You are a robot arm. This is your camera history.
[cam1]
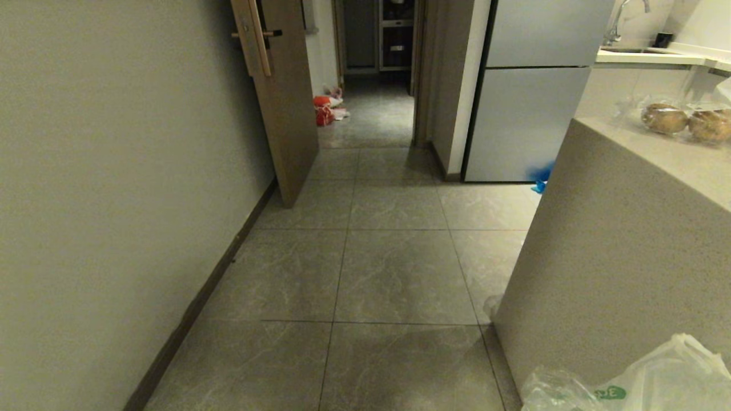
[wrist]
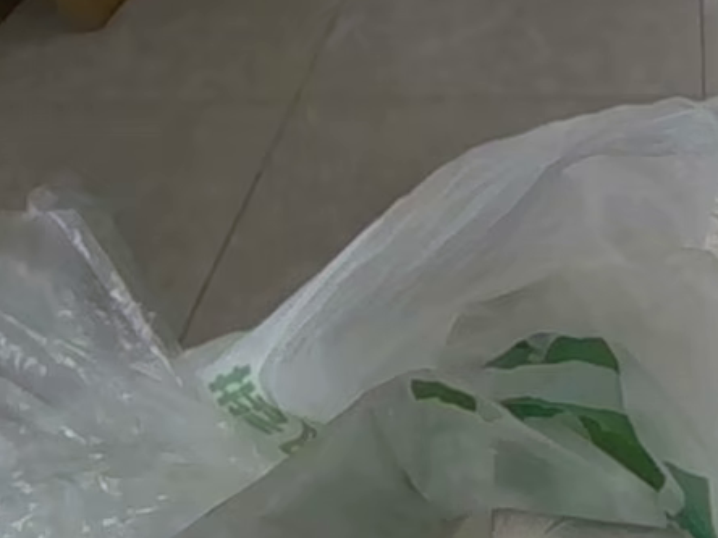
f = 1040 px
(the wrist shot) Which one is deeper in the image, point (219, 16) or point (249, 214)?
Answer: point (219, 16)
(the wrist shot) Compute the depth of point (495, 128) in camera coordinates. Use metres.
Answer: 1.44 m
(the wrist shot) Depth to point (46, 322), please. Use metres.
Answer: 0.24 m
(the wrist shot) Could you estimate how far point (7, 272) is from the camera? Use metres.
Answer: 0.24 m
